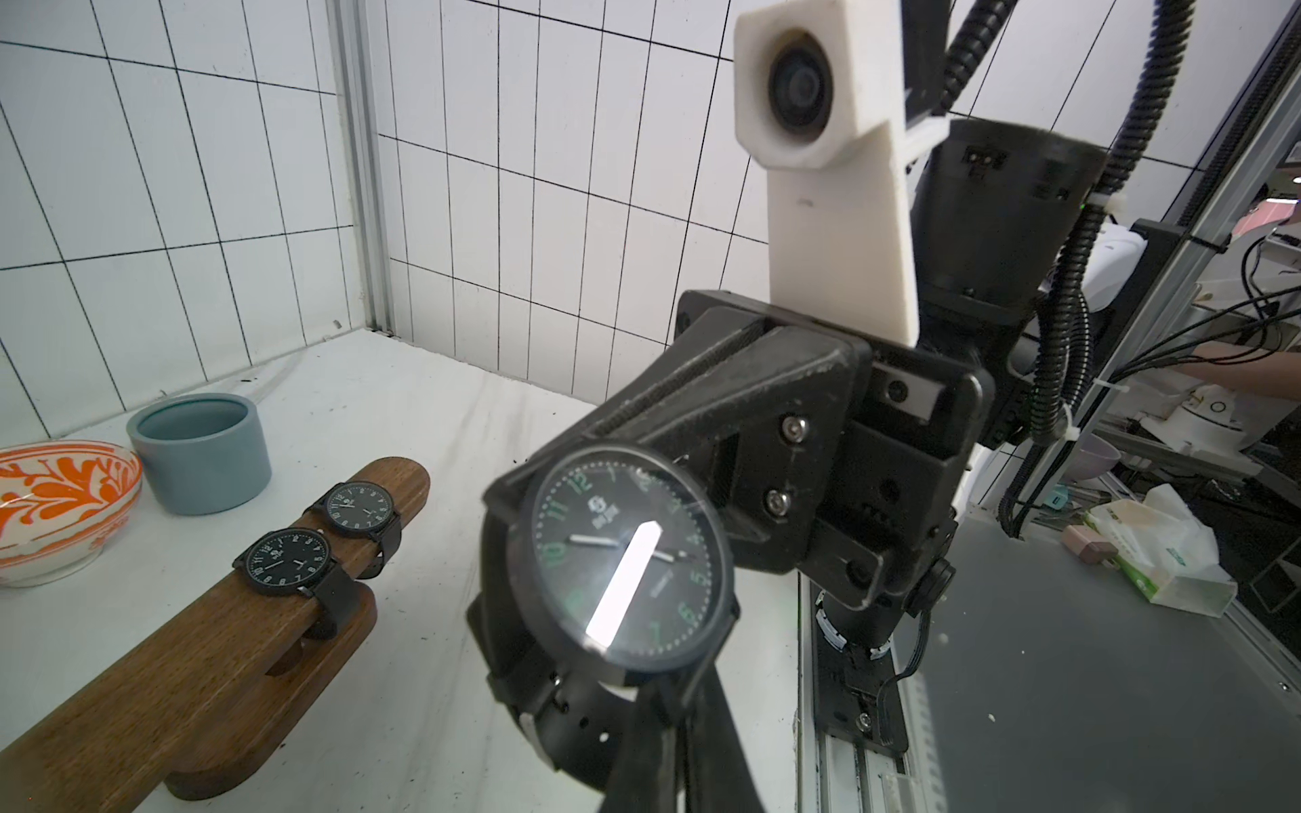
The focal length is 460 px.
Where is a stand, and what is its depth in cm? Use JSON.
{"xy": [211, 648], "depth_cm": 22.7}
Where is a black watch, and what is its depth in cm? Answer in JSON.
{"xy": [624, 556], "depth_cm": 7.9}
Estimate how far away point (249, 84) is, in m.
0.519
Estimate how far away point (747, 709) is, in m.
0.347
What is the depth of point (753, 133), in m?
0.116
